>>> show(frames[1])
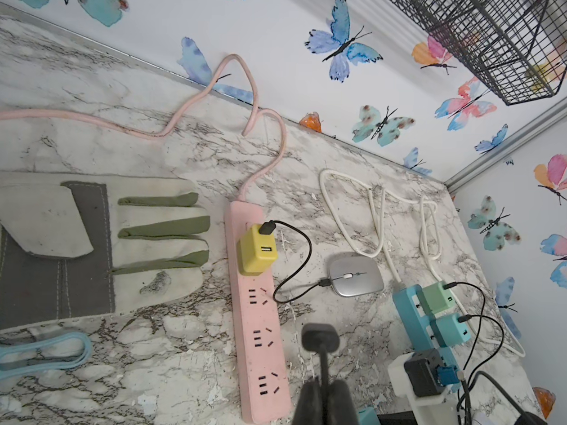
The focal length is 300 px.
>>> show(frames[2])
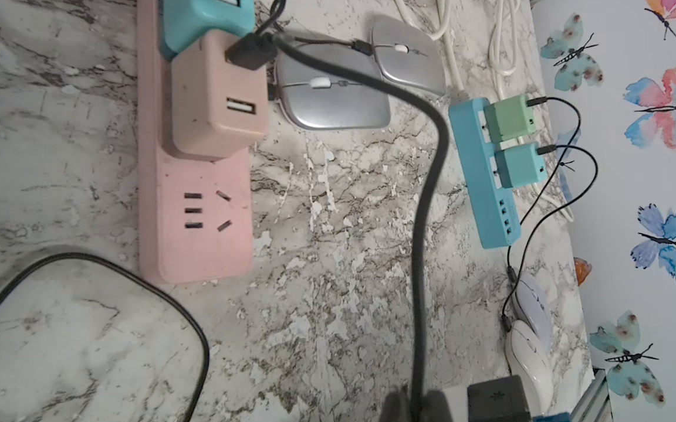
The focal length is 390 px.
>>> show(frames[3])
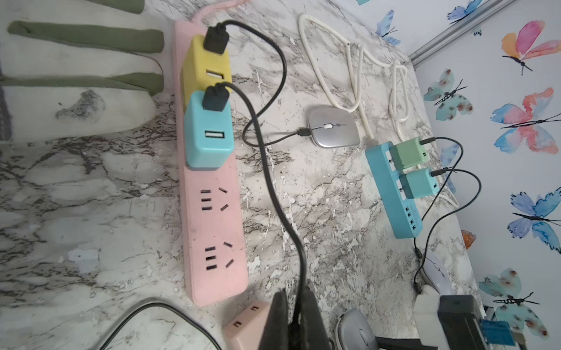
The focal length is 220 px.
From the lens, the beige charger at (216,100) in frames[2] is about 6.3 inches away.
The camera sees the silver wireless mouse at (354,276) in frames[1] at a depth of 17.5 inches.
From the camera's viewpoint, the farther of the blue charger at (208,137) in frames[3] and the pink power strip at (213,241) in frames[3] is the pink power strip.
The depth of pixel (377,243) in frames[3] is 13.3 inches.
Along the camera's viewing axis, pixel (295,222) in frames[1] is 18.2 inches out.
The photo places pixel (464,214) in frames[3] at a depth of 24.7 inches.
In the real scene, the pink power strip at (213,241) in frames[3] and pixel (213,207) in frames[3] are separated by 1.0 inches, point to point.
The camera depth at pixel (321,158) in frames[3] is 12.2 inches.
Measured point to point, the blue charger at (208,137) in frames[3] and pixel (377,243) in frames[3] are 12.0 inches apart.
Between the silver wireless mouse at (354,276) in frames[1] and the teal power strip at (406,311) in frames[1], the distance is 4.7 inches.
